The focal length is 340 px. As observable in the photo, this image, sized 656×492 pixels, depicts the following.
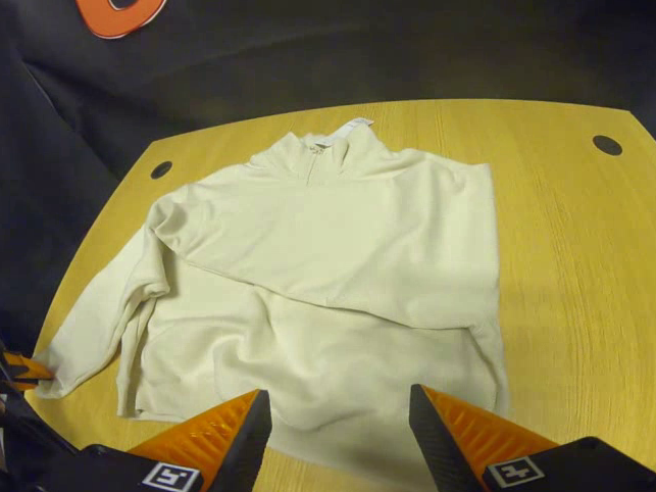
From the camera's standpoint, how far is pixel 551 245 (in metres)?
0.31

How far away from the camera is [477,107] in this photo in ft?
1.64

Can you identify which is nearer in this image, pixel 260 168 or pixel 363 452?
pixel 363 452

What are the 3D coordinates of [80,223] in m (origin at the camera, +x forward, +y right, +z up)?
(0.780, -0.754, 0.077)

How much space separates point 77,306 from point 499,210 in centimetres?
67.4

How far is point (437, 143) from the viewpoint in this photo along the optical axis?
0.46 meters

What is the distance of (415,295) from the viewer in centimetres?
30.6

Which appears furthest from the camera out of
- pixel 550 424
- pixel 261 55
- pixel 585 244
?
pixel 261 55

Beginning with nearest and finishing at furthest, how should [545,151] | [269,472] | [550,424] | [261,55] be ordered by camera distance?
[550,424] < [269,472] < [545,151] < [261,55]

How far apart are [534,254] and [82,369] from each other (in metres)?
0.64

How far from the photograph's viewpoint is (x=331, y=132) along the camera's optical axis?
1.811 feet

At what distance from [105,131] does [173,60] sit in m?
0.38

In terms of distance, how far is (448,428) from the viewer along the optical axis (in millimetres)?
101

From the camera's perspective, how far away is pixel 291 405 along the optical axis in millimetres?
252

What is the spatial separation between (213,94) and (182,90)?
81mm

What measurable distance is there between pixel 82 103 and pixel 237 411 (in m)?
0.96

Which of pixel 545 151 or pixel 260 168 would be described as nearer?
pixel 545 151

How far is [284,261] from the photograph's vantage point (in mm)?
382

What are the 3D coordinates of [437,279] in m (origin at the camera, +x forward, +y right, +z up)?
(0.311, 0.109, -0.038)

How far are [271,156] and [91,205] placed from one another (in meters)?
0.67

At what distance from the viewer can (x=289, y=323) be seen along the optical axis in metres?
0.33

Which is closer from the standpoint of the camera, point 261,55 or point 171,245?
point 171,245

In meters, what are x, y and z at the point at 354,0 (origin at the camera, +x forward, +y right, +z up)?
(0.377, 0.037, 0.442)
